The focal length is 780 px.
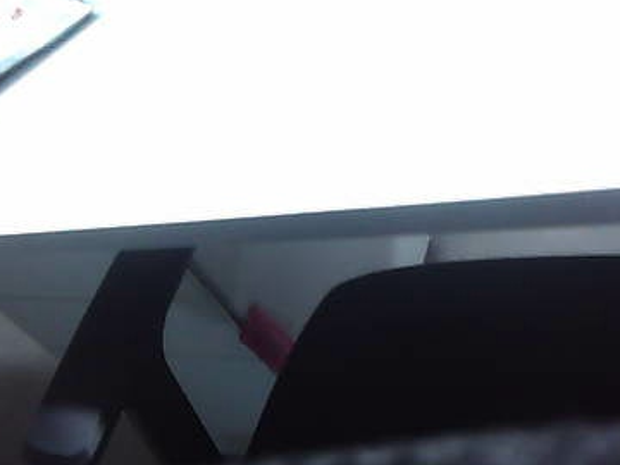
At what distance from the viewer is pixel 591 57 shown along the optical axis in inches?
16.10

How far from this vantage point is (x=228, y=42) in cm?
60.8

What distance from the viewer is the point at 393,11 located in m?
0.529

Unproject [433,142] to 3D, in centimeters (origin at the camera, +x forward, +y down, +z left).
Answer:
(41.9, -4.8, -6.5)

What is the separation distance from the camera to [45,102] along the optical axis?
2.270 feet

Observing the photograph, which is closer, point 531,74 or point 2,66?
point 531,74

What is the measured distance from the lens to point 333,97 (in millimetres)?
493

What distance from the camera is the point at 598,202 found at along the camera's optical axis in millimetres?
353

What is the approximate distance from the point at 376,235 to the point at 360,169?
3.9 cm

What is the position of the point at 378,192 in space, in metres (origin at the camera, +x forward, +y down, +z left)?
(0.412, -0.021, -0.036)

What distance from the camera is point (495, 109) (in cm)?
41.6

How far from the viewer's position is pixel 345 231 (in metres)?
0.427

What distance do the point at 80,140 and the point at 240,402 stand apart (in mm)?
617

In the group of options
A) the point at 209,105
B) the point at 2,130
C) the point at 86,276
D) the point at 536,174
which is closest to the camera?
the point at 536,174

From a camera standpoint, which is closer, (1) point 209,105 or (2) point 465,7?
(2) point 465,7

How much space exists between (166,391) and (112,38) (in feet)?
1.061

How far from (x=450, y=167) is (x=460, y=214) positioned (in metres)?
0.027

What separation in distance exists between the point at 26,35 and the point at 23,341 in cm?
129.8

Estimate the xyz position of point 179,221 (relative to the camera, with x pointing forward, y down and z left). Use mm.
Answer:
(478, -7, 80)

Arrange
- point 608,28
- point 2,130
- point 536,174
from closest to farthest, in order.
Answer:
point 536,174 < point 608,28 < point 2,130

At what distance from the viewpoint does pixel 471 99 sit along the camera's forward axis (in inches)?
16.95

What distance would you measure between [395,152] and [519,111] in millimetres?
66

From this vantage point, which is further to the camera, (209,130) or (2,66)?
(2,66)
